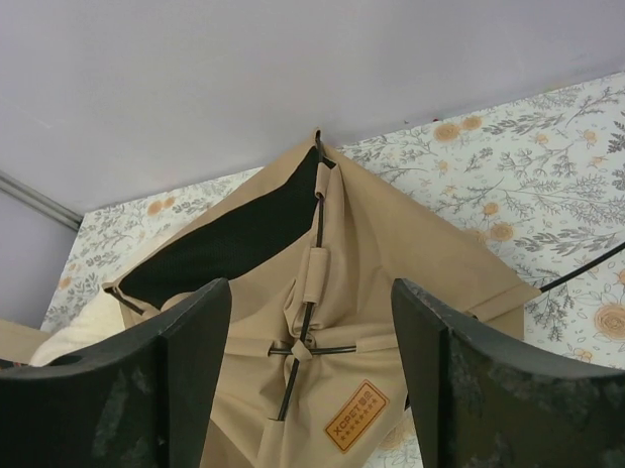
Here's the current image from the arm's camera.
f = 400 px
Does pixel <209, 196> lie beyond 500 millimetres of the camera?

Yes.

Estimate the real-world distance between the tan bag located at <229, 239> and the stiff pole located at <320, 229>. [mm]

154 millimetres.

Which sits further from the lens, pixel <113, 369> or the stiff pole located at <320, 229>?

The stiff pole located at <320, 229>.

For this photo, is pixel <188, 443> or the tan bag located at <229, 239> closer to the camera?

Pixel <188, 443>.

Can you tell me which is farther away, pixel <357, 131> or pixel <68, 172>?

Pixel <68, 172>.

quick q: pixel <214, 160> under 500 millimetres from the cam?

No.

